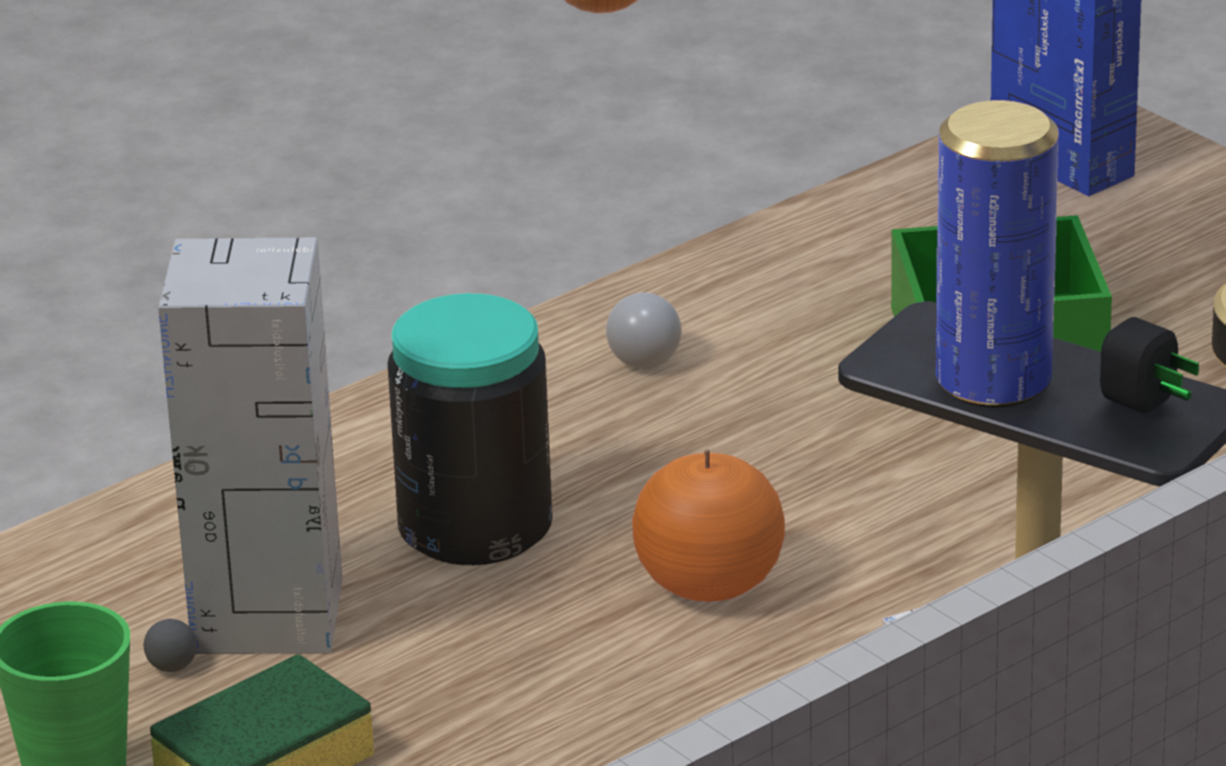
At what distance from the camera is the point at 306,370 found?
208.9 cm

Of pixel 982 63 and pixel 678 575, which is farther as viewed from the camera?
pixel 982 63

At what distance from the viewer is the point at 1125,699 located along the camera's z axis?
5.832 feet

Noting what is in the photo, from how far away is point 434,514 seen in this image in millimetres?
2224

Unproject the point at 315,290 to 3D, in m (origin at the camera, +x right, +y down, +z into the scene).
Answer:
(-0.147, -0.046, 2.117)

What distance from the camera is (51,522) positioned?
7.512 feet

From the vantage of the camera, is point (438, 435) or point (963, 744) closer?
point (963, 744)

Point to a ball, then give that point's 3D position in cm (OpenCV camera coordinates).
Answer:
(644, 330), at (1.7, -2.9, 238.3)

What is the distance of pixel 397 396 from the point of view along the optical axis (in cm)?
220.5

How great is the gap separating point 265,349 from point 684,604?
27.3 cm

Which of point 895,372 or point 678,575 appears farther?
point 678,575

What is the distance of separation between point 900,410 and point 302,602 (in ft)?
1.275

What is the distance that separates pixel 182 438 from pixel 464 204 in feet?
6.579

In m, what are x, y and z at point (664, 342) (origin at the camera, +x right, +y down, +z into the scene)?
(0.029, -0.023, 2.387)

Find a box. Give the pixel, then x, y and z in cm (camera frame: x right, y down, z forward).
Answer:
[252, 443], at (-17.8, 3.0, 211.1)

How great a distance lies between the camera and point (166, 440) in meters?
3.747

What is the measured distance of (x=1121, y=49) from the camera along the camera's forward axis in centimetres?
253.3

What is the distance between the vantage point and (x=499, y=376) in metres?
2.185

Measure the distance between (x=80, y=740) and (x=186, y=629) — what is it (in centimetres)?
13.7
